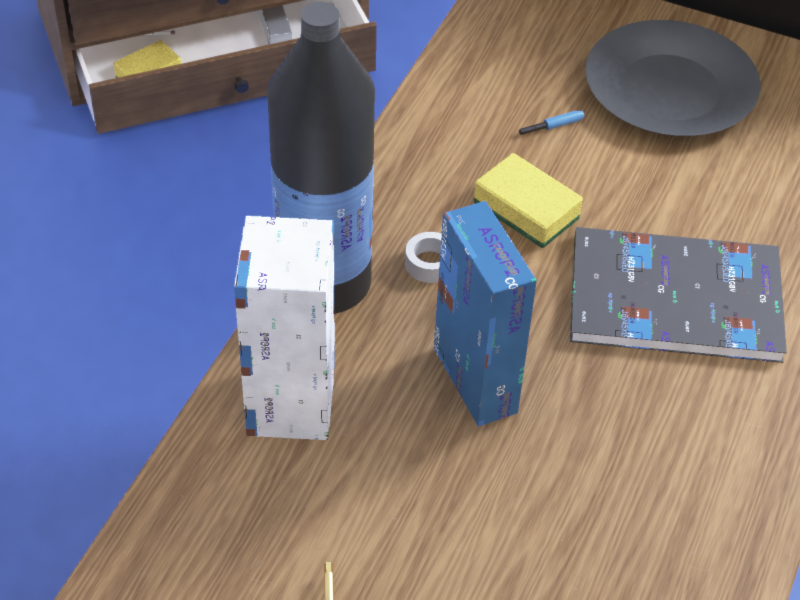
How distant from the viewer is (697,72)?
1.640 metres

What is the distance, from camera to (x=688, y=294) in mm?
1421

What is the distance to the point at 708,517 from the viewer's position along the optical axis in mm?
1281

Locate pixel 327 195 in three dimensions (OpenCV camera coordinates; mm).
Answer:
(-61, -87, 1296)

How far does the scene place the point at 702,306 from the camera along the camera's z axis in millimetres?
1412

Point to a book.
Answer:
(677, 295)

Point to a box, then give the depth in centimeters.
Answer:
(286,326), 120.8 centimeters

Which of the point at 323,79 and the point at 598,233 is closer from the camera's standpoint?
the point at 323,79

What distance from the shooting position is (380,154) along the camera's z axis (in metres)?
1.551

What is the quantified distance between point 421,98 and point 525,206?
0.208 m

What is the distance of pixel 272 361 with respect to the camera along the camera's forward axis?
4.076 feet

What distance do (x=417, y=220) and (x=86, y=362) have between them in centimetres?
121.8

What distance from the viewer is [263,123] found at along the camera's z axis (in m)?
2.960

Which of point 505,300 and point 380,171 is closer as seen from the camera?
point 505,300

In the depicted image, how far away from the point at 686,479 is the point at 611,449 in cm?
6.8

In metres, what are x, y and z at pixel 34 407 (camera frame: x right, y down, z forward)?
(-0.592, 0.174, 2.509)

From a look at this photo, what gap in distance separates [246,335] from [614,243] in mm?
411

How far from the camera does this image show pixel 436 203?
150.9 centimetres

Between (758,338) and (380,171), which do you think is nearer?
(758,338)
